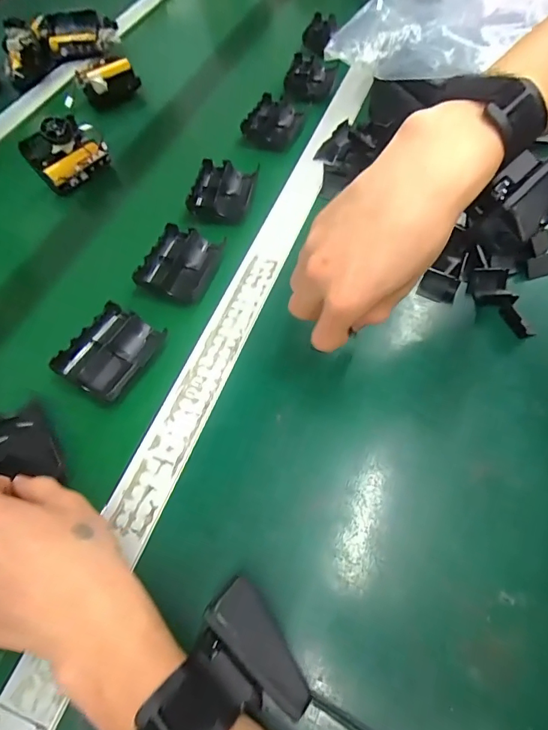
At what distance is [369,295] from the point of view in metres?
0.257

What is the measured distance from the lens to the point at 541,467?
1.013ft

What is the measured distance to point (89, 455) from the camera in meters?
0.346

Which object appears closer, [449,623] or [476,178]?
[476,178]

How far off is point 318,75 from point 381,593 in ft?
2.077

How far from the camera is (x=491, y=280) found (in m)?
0.390

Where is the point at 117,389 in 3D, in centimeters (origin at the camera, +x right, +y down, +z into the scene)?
(-13.0, 2.1, 35.4)

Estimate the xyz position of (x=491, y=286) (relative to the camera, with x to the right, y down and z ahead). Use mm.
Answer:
(198, -71, 390)

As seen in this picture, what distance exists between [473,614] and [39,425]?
13.33 inches

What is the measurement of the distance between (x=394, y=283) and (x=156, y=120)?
0.564m

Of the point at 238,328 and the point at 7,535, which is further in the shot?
the point at 238,328

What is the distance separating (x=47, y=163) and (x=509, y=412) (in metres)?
0.562

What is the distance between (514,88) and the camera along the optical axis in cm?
23.0

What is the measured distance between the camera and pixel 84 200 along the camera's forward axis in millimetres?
531

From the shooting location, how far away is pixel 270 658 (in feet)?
0.752

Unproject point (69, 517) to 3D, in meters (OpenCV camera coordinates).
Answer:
(-0.121, 0.090, 0.254)

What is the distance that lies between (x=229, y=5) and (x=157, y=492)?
1107mm

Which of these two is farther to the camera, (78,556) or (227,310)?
(227,310)

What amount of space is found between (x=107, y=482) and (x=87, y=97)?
0.548 m

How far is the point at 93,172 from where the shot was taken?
51.9cm

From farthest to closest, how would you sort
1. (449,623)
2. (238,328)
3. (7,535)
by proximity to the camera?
1. (238,328)
2. (449,623)
3. (7,535)

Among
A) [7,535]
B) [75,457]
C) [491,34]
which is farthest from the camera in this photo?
[491,34]

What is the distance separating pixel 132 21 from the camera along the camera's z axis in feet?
2.550
